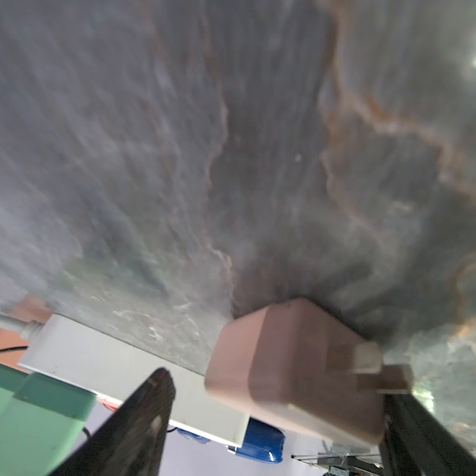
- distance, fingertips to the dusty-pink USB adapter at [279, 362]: 3.3cm
